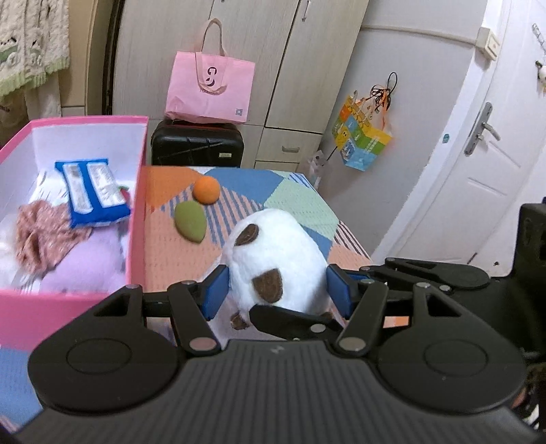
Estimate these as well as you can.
Query: Suppose the image were accidentally flipped horizontally. Would the matte green rounded sponge at 190,221 then show up to the left or right of the glossy blue plastic wipes packet at 97,202?
Result: left
Query: Shove the glossy blue plastic wipes packet at 97,202 toward the matte green rounded sponge at 190,221: does it go left or right in this picture?
Result: right
